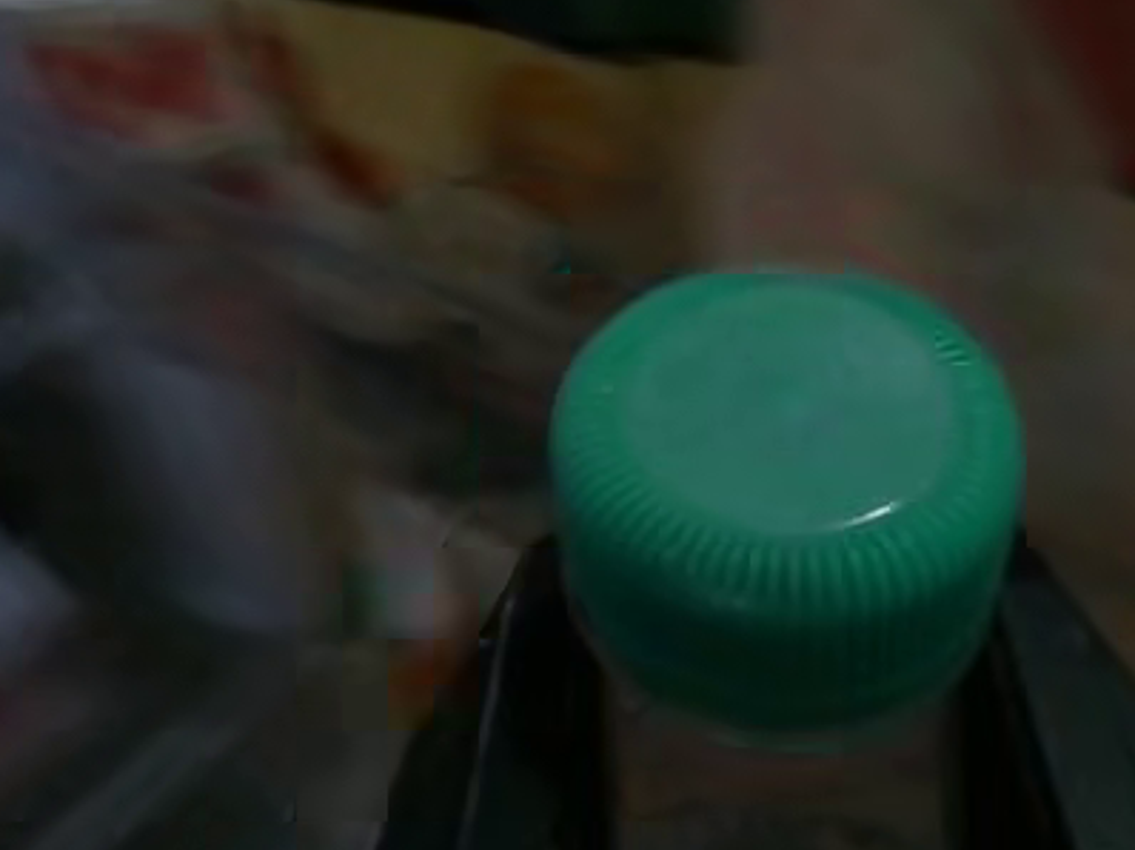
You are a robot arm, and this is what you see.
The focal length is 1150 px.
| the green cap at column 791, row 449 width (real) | 3 centimeters |
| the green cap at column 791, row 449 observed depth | 7 centimeters |
